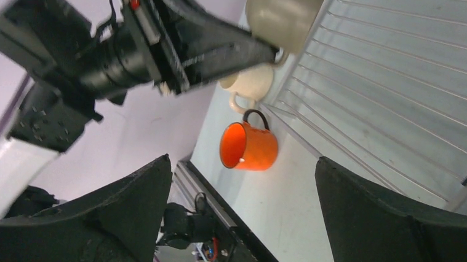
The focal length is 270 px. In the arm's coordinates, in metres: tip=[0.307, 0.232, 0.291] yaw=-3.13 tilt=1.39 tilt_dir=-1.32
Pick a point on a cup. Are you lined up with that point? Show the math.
Cup: at (248, 142)
Spot straight below the gripper: (432, 198)
Error right in the picture ≈ -0.242 m
Error up in the picture ≈ 0.118 m
Picture right, in the arm's axes = (cos(yaw), sin(yaw)) = (cos(-3.13), sin(-3.13)) = (-1.000, -0.012)
Picture up, in the arm's axes = (-sin(yaw), cos(yaw)) = (0.012, -1.000)
Move = error right × picture right + error up × picture up = -0.242 × (-1.000, -0.012) + 0.118 × (0.012, -1.000) = (0.243, -0.115) m
Target = tip + move = (0.307, 0.232) + (0.243, -0.115) = (0.550, 0.117) m
Distance to move = √(0.243² + (-0.115)²) = 0.269 m
Lined up (within 0.02 m)? 0.269 ≥ 0.02, so no
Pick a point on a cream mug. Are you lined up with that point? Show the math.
Cream mug: at (248, 84)
Spot straight below the gripper: (432, 198)
Error right in the picture ≈ -0.264 m
Error up in the picture ≈ 0.258 m
Picture right, in the arm's axes = (cos(yaw), sin(yaw)) = (cos(-3.13), sin(-3.13)) = (-1.000, -0.012)
Picture up, in the arm's axes = (-sin(yaw), cos(yaw)) = (0.012, -1.000)
Move = error right × picture right + error up × picture up = -0.264 × (-1.000, -0.012) + 0.258 × (0.012, -1.000) = (0.267, -0.255) m
Target = tip + move = (0.307, 0.232) + (0.267, -0.255) = (0.574, -0.023) m
Distance to move = √(0.267² + (-0.255)²) = 0.369 m
Lined up (within 0.02 m)? 0.369 ≥ 0.02, so no
